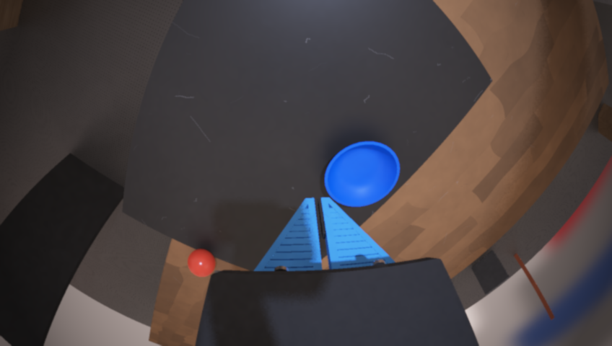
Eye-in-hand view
(1) How far forward must the end effector still travel before its fingertips draw level with the bowl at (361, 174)?
Solution: 110 mm
(2) How far forward must the end effector still travel before its fingertips draw level with the ball?
Solution: 80 mm
(3) How far forward must the end effector still travel before its fingertips draw level with the surface at (448, 244)?
Solution: 121 mm
(4) How far forward must the end effector still travel before its fingertips draw level with the surface at (457, 34)?
Solution: 113 mm
(5) How far forward must the end effector still travel before its fingertips draw level with the surface at (506, 14)?
Solution: 114 mm
(6) Tell me if the bowl is further right than the fingers. Reply YES or NO.
Solution: YES
